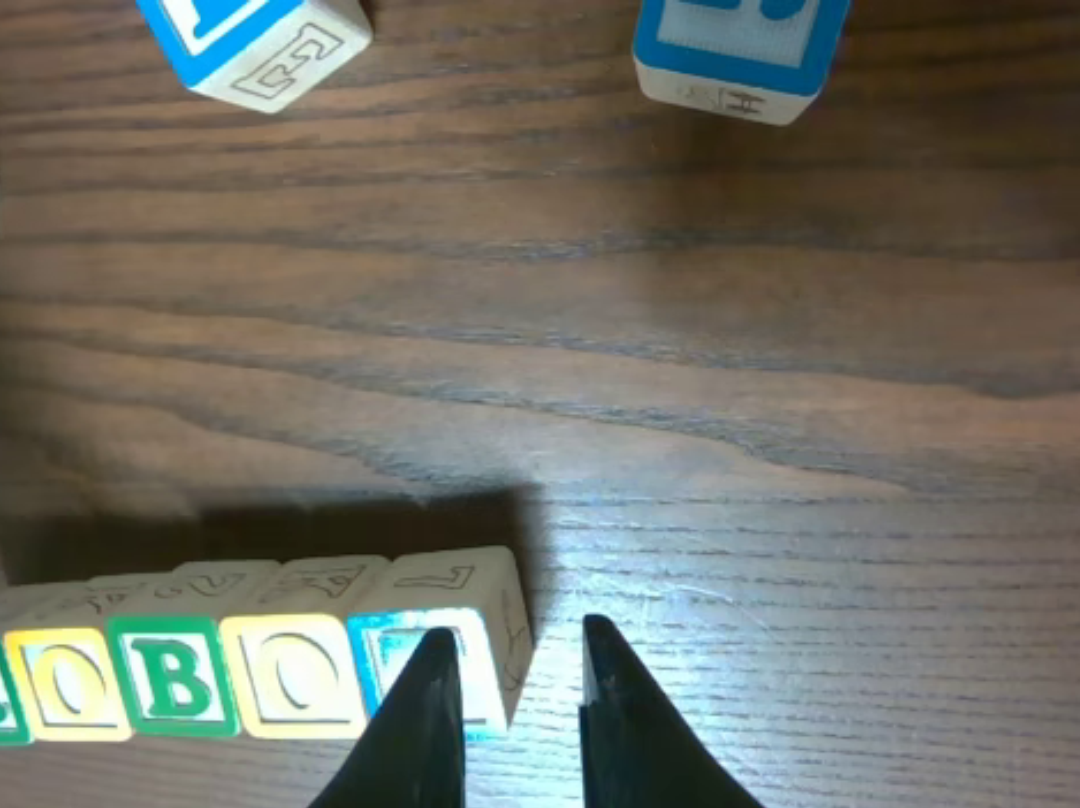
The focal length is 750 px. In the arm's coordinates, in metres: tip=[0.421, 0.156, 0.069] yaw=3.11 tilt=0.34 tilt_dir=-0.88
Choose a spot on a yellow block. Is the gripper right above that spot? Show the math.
Yellow block: pixel (61, 668)
Going straight down, the gripper lands at: (578, 507)
Error right in the picture ≈ -0.118 m
Error up in the picture ≈ -0.041 m
Picture right, in the arm's axes = (cos(yaw), sin(yaw)) = (cos(3.11), sin(3.11)) = (-1.000, 0.032)
Picture up, in the arm's axes = (-sin(yaw), cos(yaw)) = (-0.032, -1.000)
Move = error right × picture right + error up × picture up = -0.118 × (-1.000, 0.032) + (-0.041) × (-0.032, -1.000) = (0.119, 0.037) m
Target = tip + move = (0.421, 0.156) + (0.119, 0.037) = (0.540, 0.193) m
Length of the move = √(0.119² + 0.037²) = 0.125 m
Lined up (within 0.02 m)? 0.125 ≥ 0.02, so no
